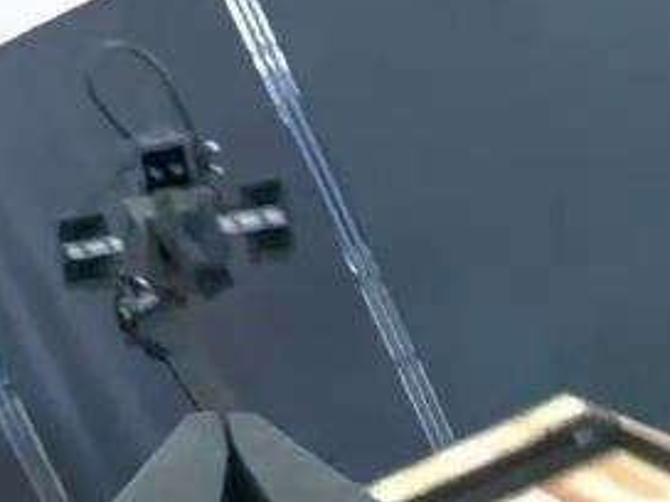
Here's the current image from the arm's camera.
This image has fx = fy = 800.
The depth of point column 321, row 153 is 1.44 meters.
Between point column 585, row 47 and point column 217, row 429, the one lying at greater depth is point column 585, row 47.
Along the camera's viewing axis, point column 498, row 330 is 1.51 meters out.
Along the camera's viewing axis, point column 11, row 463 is 1.43 meters out.
